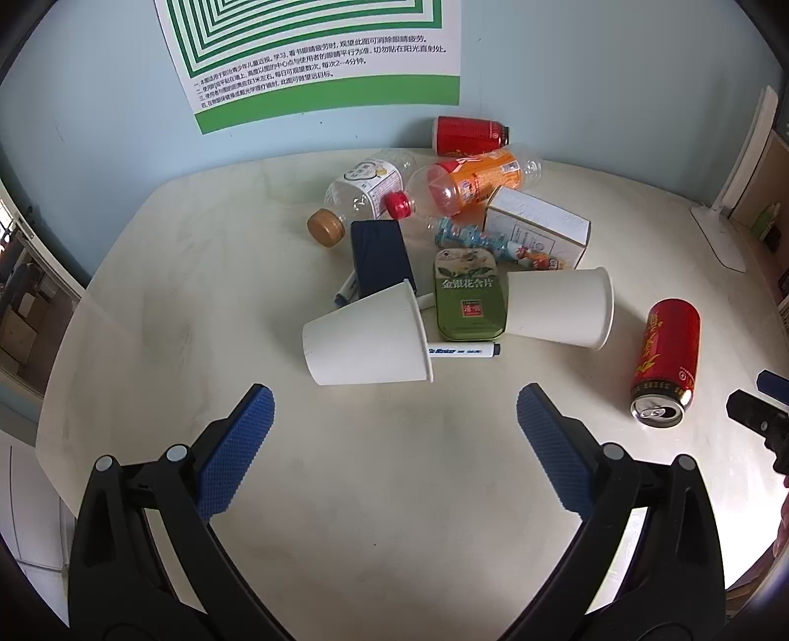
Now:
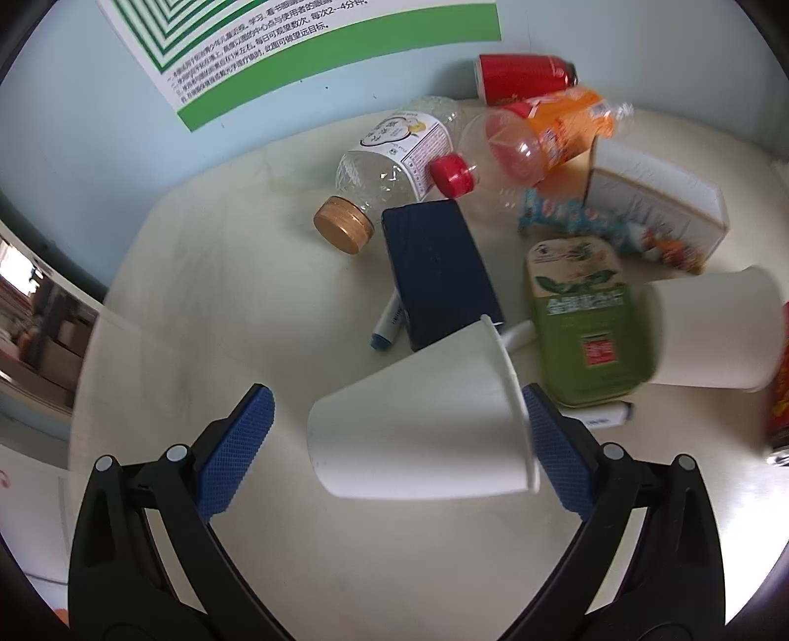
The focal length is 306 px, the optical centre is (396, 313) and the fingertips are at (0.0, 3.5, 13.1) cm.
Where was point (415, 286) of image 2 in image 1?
[366, 269]
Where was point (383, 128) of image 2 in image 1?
[360, 169]
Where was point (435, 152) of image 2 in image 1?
[390, 189]
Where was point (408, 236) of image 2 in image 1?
[365, 239]
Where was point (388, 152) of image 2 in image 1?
[361, 186]
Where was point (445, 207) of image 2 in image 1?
[391, 224]
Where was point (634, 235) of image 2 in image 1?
[511, 249]
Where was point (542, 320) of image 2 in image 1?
[438, 291]
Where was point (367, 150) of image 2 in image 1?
[347, 182]
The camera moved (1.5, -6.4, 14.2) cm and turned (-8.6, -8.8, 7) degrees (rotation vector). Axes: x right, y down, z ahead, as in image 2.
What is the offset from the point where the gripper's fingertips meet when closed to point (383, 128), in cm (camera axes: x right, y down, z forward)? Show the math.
Same point in image 1: (360, 169)
Lens distortion: too large to triangulate
Estimated depth ≈ 18.7 cm
Right of the camera ≈ -0.9 cm
Down from the camera ≈ -13.0 cm
Offset = (right, down, depth) - fingertips = (-0.9, -13.0, 18.7) - (0.0, 3.5, 13.1) = (-0.9, -16.5, 5.6) cm
Between the fingers? no
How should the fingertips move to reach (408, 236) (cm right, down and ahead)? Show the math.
Same point in image 1: (365, 239)
Lens distortion: too large to triangulate
Estimated depth ≈ 17.4 cm
Right of the camera = (x - centre x) · depth / focal length = (408 - 396) · 17.4 / 306 = 0.7 cm
Down from the camera = (y - centre y) · depth / focal length = (236 - 313) · 17.4 / 306 = -4.4 cm
Offset = (right, down, depth) - fingertips = (0.7, -4.4, 17.4) - (0.0, 3.5, 13.1) = (0.7, -7.9, 4.3) cm
Between the fingers? no
